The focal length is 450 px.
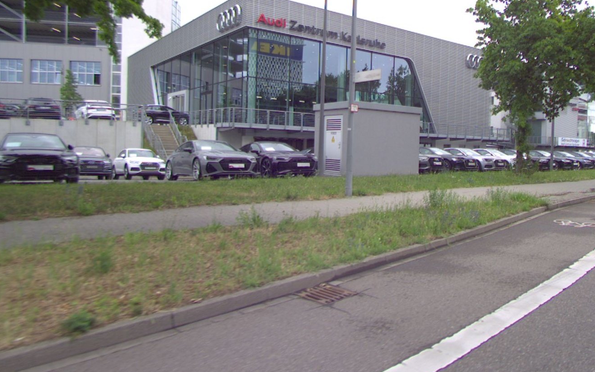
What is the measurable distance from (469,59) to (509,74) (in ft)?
98.6

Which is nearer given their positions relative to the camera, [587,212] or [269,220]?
[269,220]

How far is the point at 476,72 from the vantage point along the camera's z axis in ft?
67.1

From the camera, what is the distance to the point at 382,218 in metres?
8.11

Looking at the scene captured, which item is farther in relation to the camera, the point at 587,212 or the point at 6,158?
the point at 6,158

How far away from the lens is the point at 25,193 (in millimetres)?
9146

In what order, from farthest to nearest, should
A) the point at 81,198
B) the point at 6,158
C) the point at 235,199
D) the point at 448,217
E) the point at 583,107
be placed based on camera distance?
the point at 583,107 > the point at 6,158 > the point at 235,199 > the point at 81,198 > the point at 448,217

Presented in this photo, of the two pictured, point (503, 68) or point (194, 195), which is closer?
point (194, 195)

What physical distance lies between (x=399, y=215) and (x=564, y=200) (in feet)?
21.4

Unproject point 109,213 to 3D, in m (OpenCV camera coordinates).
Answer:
(-3.38, 0.46, 8.50)

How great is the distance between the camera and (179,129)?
34.6 metres

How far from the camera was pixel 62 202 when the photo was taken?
345 inches

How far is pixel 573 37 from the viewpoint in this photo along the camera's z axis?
16566 millimetres

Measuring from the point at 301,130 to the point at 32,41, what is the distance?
189ft

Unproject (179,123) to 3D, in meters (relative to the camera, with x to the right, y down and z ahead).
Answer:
(-8.98, -4.64, 34.88)

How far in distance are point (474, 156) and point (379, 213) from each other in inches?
611

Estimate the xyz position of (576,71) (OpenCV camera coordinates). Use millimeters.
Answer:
(10473, -4096, 15802)

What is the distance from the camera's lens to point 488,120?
4693 centimetres

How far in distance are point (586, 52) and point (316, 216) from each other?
14063mm

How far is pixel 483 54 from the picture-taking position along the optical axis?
20089 mm

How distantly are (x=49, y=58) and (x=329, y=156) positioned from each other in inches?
2221

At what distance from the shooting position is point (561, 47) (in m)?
16.4

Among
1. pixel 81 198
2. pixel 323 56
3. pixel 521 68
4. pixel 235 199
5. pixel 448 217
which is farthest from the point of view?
pixel 521 68
